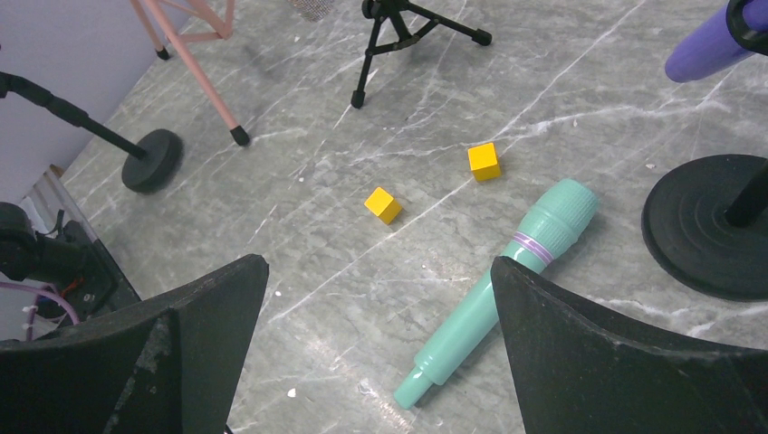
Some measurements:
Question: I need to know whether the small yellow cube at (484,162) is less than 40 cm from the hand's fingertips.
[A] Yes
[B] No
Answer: A

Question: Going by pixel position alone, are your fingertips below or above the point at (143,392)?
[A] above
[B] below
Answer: A

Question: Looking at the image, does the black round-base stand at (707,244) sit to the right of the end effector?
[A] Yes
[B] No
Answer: A

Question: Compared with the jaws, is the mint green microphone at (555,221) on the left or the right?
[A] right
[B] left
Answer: A

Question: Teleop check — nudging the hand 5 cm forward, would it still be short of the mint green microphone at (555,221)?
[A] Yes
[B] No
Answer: A

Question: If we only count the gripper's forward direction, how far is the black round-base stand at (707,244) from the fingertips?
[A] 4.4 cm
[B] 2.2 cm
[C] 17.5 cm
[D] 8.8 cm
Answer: D

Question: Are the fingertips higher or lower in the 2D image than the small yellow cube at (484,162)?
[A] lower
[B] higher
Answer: A

